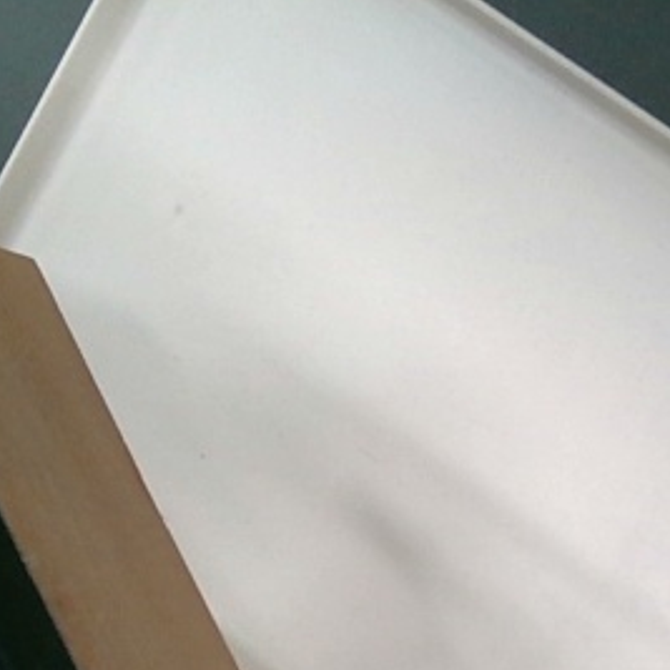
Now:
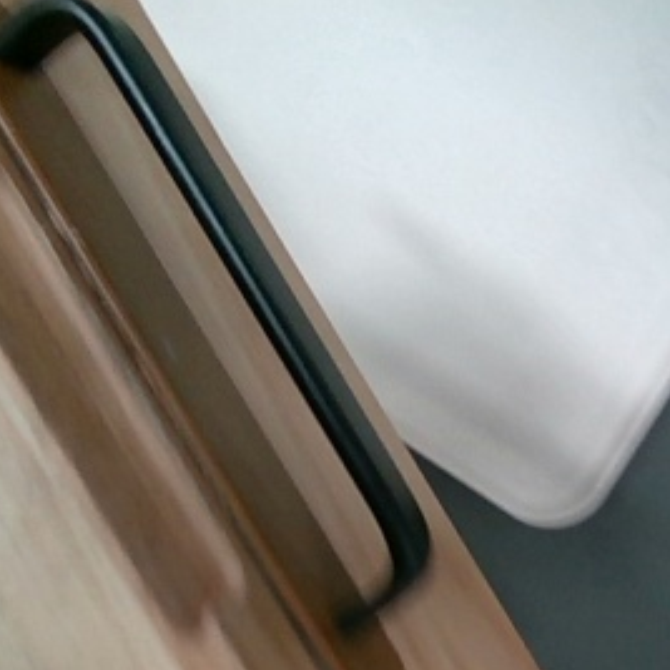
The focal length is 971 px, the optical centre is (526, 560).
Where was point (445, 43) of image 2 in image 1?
[478, 319]
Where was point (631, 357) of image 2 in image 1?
out of view
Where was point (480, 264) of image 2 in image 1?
[495, 585]
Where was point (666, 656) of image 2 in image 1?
out of view
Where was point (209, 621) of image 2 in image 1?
out of view
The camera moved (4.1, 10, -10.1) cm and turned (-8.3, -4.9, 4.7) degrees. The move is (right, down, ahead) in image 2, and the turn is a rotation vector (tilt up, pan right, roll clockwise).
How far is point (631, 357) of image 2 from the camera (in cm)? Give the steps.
In image 1: out of view, so can't triangulate
Estimated depth ≈ 46.6 cm
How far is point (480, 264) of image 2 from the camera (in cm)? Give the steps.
In image 1: (495, 585)
Lens distortion: small
With the camera's turn undone = (495, 585) rotated by (8.3, 4.9, -4.7) degrees = (575, 443)
Disparity in y = 443 - 264 = 179 px
Pixels from centre = 443 - 560 = -117 px
Depth = (focal length · move down - pixels from centre · move ahead) / disparity = (971 · 10 - (-117) · (-10.1)) / 179 = (9710 - 1181.7) / 179 = 8528.3 / 179 = 47.6 cm
